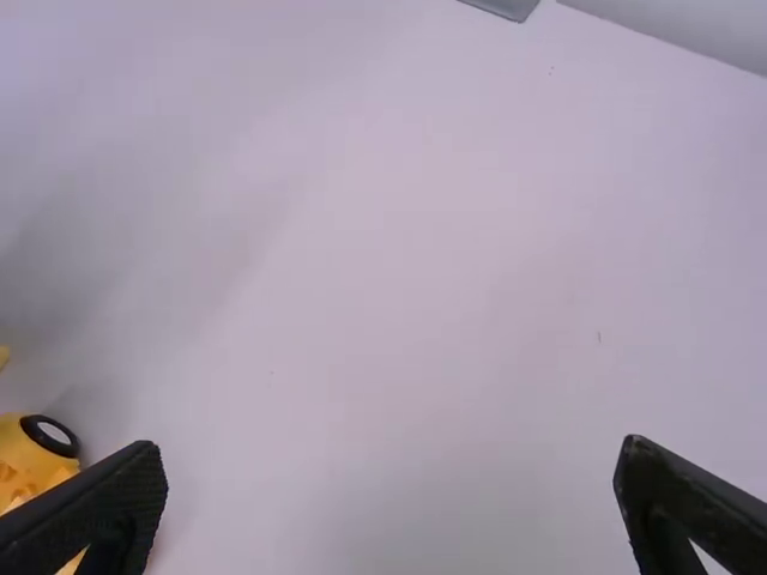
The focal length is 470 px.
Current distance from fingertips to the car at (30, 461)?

~0.184 metres

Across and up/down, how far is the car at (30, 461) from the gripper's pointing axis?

left by 0.150 metres / down by 0.076 metres

